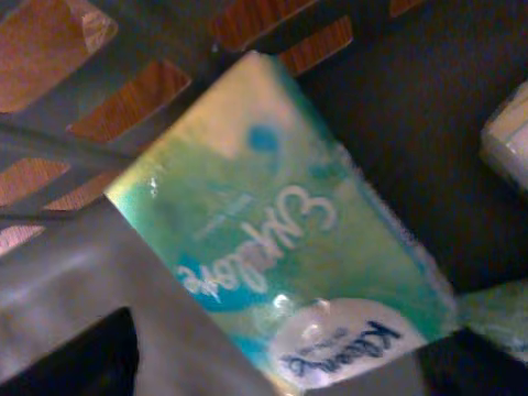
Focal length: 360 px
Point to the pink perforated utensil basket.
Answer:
not visible
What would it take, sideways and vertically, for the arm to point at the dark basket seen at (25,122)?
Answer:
left by 4.8 centimetres; up by 5.5 centimetres
